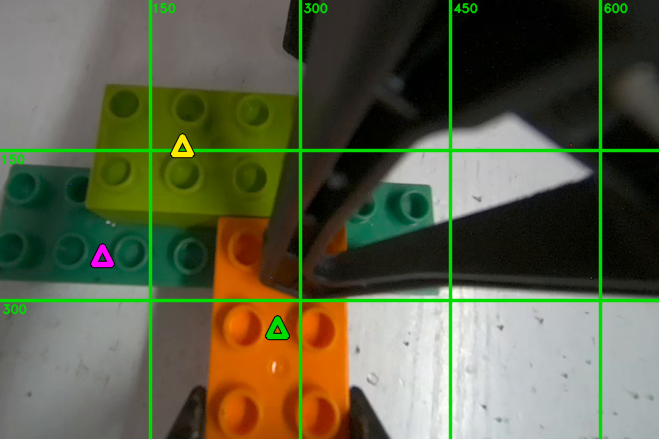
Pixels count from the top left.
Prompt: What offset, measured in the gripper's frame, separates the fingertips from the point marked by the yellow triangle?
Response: The point marked by the yellow triangle is 0.9in left, 2.1in up and 1.1in forward.

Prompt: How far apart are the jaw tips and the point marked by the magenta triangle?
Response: That's about 2.4in.

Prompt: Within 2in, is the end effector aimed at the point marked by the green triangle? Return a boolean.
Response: True

